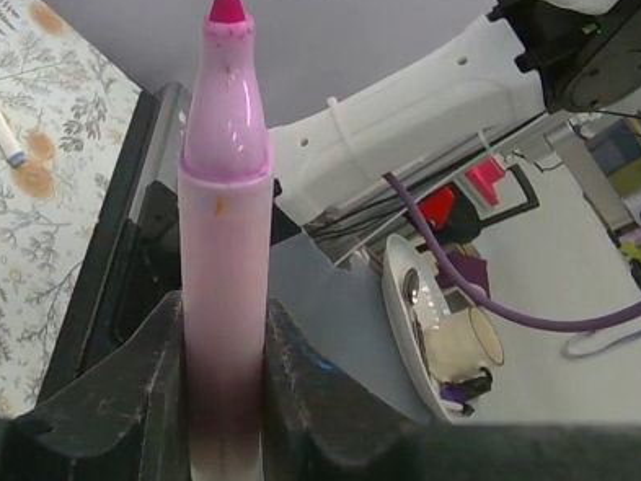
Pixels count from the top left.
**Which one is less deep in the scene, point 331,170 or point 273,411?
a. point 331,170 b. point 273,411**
b. point 273,411

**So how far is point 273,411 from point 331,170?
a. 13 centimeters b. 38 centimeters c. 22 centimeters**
b. 38 centimeters

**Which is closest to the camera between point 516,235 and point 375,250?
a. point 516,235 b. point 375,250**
b. point 375,250

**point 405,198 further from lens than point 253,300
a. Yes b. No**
a. Yes

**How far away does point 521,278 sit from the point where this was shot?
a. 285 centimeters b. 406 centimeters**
a. 285 centimeters

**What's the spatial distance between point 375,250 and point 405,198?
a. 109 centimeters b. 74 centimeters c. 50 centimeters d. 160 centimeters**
c. 50 centimeters

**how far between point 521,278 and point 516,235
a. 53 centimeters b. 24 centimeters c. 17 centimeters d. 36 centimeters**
b. 24 centimeters

